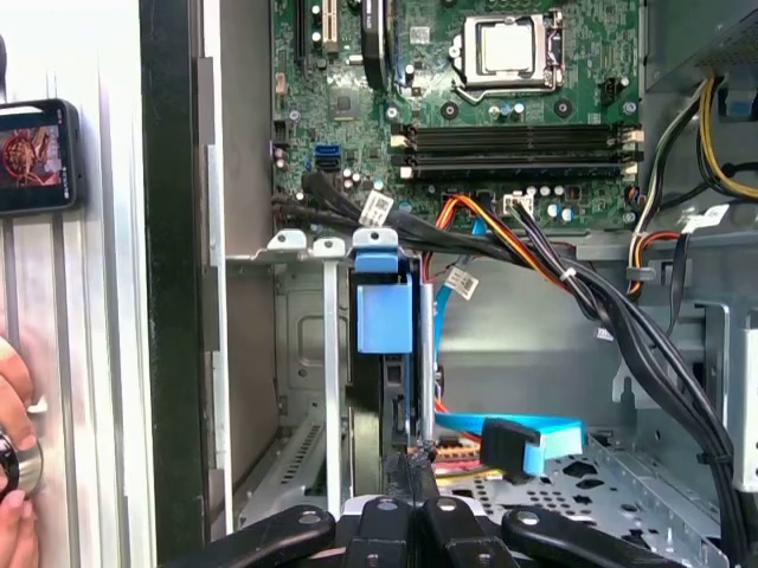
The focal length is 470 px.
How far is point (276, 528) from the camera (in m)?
0.103
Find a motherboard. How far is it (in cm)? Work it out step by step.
Location: (501, 103)
Edges: (274, 114), (638, 114)
Apparent size = 638 - 274 = 364 px
Actual size ≈ 24.4 cm
Depth = focal length × actual size / apparent size = 470 × 24.4 / 364 = 31.5 cm
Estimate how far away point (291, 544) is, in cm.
9.8
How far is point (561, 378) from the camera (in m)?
0.334
